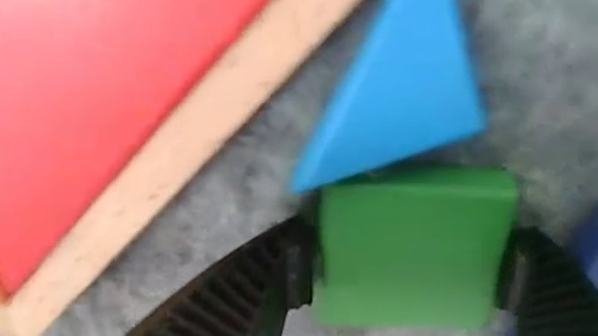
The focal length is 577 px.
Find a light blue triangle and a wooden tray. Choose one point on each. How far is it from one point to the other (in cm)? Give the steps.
Light blue triangle: at (402, 82), depth ≈ 9.0 cm
Wooden tray: at (243, 93), depth ≈ 9.2 cm
Offset in the image plane ≈ 2.5 cm
Depth offset = 9.2 - 9.0 = 0.2 cm
Total distance = sqrt(offset in the image plane^2 + depth offset^2) = sqrt(2.5^2 + 0.2^2) = 2.5 cm
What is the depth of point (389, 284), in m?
0.119
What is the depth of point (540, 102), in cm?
10.0
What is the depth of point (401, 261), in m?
0.116
